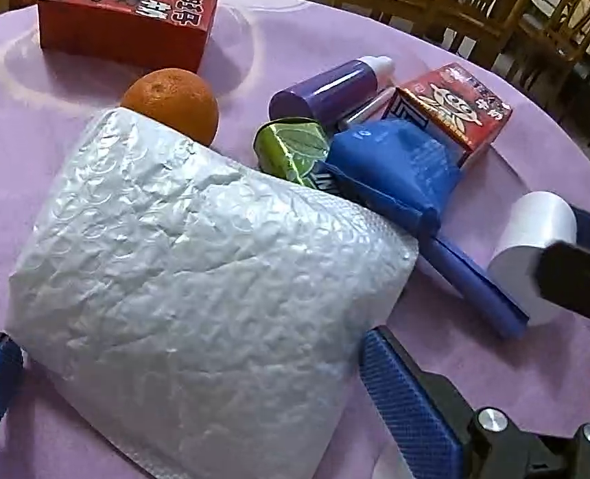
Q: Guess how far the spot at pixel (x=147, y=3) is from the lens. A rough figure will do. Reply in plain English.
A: The distance from the camera to the spot at pixel (x=147, y=3) is 18 centimeters.
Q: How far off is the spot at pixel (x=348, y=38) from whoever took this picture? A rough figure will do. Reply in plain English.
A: In this image, the depth of the spot at pixel (x=348, y=38) is roughly 28 centimeters.
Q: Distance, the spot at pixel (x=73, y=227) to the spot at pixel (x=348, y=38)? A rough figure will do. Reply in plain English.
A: distance from the spot at pixel (x=73, y=227) to the spot at pixel (x=348, y=38) is roughly 25 centimeters
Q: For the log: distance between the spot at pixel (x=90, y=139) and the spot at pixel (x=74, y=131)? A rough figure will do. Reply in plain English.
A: Taking depth into account, the spot at pixel (x=90, y=139) and the spot at pixel (x=74, y=131) are 6 centimeters apart.
